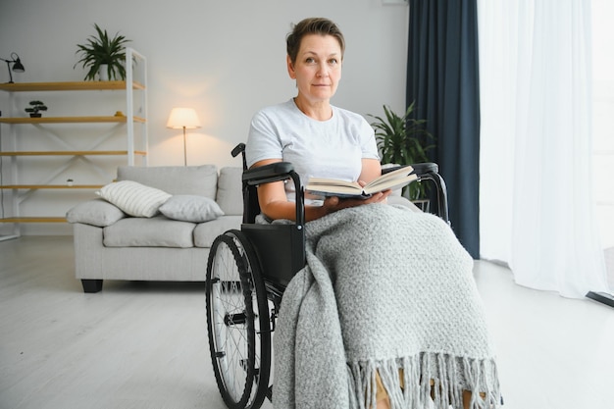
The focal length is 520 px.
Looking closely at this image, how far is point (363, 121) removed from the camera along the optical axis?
1561 millimetres

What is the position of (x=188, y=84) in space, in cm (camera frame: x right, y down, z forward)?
(-122, -123, 537)

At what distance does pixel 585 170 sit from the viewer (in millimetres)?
2625

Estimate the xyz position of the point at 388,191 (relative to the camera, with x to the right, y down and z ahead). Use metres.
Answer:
(0.18, -0.03, 1.14)

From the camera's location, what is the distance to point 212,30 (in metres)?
5.34

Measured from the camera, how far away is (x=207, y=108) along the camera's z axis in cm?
536

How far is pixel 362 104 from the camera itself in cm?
525

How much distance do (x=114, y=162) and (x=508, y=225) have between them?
3990 mm

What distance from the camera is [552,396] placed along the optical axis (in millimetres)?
1571

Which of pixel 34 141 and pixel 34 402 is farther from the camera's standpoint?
pixel 34 141

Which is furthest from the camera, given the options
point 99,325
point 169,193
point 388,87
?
point 388,87

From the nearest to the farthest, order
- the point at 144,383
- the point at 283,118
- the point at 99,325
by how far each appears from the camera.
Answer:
the point at 283,118 < the point at 144,383 < the point at 99,325

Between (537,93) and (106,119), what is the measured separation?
391cm

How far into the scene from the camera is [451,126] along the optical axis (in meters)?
4.09

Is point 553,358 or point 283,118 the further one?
point 553,358

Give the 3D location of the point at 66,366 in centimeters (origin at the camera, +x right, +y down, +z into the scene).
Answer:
(-86, 58, 186)

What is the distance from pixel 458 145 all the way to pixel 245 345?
2753 mm

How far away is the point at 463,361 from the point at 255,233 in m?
0.59

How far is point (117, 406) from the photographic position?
1.54 metres

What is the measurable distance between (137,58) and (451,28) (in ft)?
10.2

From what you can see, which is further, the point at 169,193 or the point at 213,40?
the point at 213,40

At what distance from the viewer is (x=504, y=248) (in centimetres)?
368

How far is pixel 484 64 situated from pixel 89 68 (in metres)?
3.92
